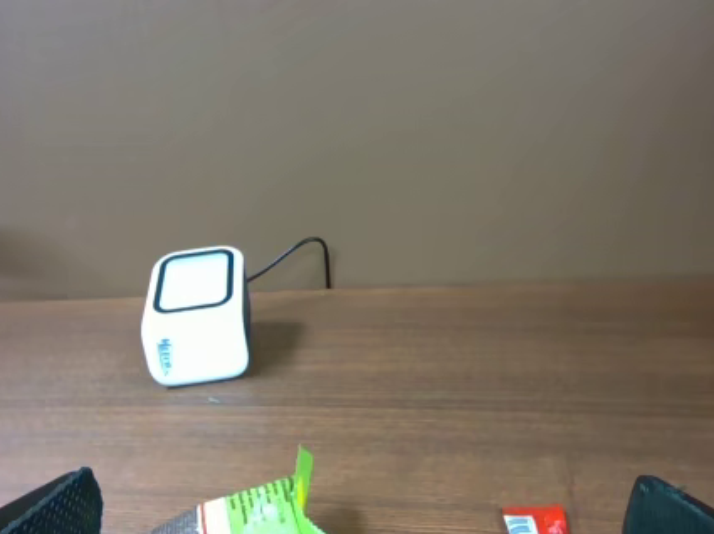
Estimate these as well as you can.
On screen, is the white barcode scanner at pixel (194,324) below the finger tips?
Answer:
no
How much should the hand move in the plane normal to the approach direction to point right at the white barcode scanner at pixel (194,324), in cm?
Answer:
left: 15 centimeters / down: 14 centimeters
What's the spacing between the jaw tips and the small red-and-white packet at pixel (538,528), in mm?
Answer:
248 millimeters
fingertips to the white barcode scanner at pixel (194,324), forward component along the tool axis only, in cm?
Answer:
35 centimeters
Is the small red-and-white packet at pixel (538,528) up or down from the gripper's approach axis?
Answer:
down
